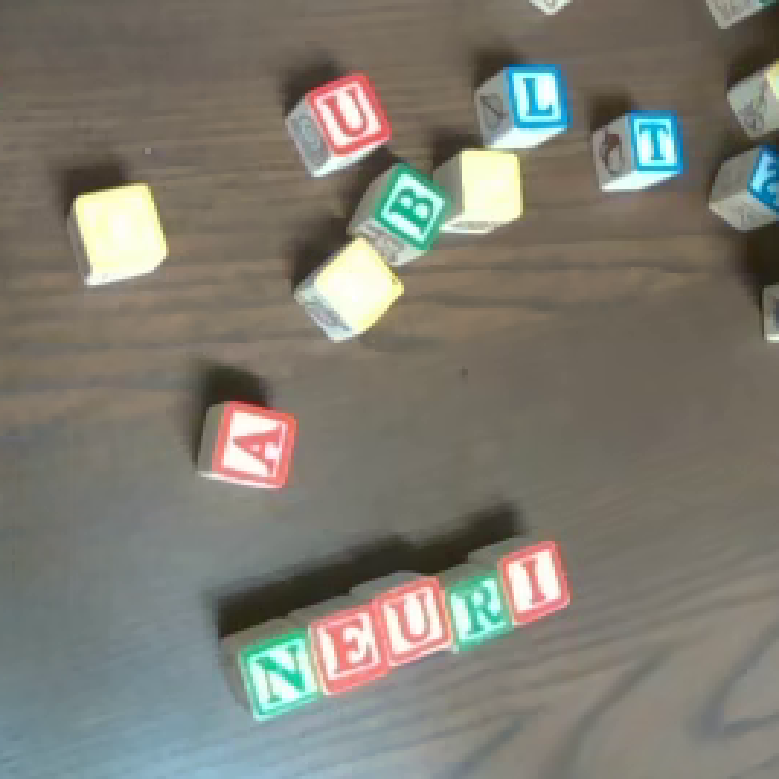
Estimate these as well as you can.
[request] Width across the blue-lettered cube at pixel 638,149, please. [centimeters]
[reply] 4.3cm
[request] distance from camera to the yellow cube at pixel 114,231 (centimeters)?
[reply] 36.4cm
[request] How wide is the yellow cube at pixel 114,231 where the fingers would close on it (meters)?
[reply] 0.032m
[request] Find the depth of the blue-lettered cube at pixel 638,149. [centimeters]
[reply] 46.0cm
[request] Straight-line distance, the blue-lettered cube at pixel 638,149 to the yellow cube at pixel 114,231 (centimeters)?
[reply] 25.6cm
